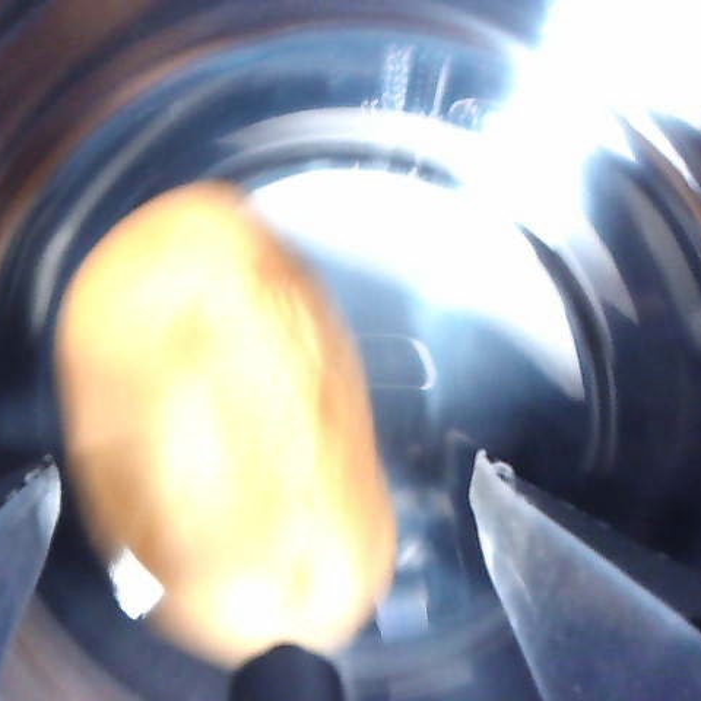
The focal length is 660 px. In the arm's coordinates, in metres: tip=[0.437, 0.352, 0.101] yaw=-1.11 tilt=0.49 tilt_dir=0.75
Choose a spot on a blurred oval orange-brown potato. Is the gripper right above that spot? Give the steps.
Blurred oval orange-brown potato: at (215, 424)
Going straight down, the gripper lands at: (278, 475)
Offset right in the image ≈ -0.009 m
Offset up in the image ≈ 0.011 m
Image right, in the arm's axes = (cos(yaw), sin(yaw)) = (cos(-1.11), sin(-1.11)) = (0.445, -0.896)
Image up, in the arm's axes = (-sin(yaw), cos(yaw)) = (0.896, 0.445)
Move = offset right * image right + offset up * image up = -0.009 * (0.445, -0.896) + 0.011 * (0.896, 0.445) = (0.006, 0.013) m
Goal = tip + move = (0.437, 0.352) + (0.006, 0.013) = (0.443, 0.365) m
Distance to move = sqrt(0.006^2 + 0.013^2) = 0.014 m
Lined up (within 0.02 m)? 0.014 < 0.02, so yes
